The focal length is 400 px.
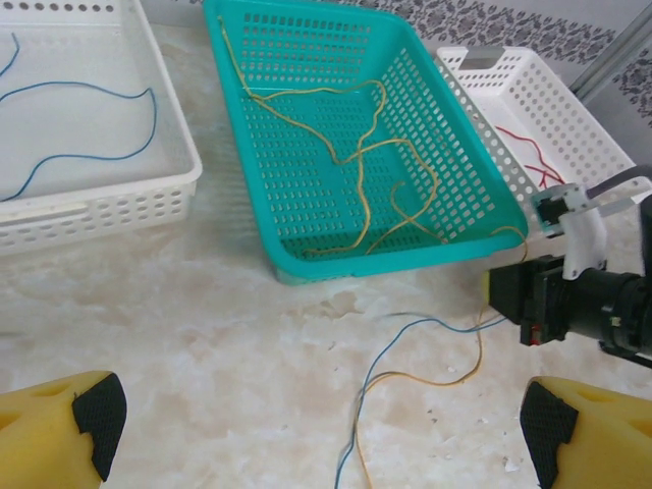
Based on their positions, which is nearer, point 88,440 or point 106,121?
point 88,440

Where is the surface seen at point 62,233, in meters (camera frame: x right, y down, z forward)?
(-0.218, -0.012, 0.337)

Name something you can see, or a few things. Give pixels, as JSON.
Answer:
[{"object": "blue cable", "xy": [427, 319]}]

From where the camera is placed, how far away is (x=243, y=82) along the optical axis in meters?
0.499

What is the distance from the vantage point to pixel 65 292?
33.6cm

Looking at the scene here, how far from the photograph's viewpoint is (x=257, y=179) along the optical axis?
318 mm

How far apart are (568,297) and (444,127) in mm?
230

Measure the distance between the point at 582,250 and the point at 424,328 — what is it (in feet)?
0.539

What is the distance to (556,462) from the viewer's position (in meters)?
0.082

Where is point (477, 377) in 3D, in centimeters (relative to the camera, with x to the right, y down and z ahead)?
(16.1, 13.2, 40.7)

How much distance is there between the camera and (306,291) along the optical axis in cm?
40.1

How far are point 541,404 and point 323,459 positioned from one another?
0.928 ft

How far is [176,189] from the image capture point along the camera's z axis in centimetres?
34.3

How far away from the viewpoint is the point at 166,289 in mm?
362

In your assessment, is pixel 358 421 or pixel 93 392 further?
pixel 358 421

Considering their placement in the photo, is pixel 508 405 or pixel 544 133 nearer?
pixel 508 405

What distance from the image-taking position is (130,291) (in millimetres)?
352

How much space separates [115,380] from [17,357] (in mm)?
285
